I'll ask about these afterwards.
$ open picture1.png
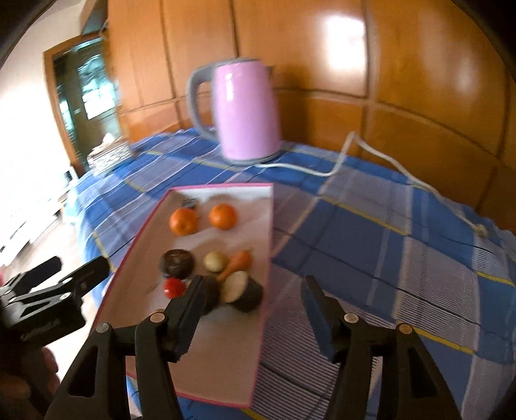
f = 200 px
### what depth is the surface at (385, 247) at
24.3 centimeters or so.

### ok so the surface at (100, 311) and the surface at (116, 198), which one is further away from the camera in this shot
The surface at (116, 198) is further.

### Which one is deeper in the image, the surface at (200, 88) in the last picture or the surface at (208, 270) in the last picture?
The surface at (200, 88) in the last picture is more distant.

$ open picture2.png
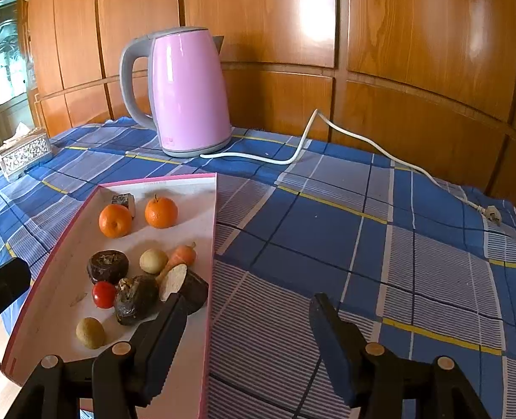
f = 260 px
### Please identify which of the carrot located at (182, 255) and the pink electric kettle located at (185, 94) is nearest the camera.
Should be the carrot.

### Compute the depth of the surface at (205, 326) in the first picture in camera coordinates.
It's roughly 18.2 centimeters from the lens.

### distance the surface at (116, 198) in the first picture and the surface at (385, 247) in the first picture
The distance is about 58.0 centimeters.

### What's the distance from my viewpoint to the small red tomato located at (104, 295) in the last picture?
Roughly 19.0 centimeters from the viewpoint.

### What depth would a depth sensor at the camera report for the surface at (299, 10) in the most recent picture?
The surface at (299, 10) in the most recent picture sits about 40.6 centimeters away.

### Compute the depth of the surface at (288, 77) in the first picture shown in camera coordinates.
Looks like 41.7 centimeters.

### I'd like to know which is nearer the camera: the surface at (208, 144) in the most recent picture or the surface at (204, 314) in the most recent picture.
Looks like the surface at (204, 314) in the most recent picture.

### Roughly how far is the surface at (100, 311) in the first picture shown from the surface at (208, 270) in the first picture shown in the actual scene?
The distance is about 15.0 centimeters.

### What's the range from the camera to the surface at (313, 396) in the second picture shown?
Around 14.8 centimeters.

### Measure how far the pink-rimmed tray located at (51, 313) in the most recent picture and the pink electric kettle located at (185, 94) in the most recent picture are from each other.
38.3 centimeters

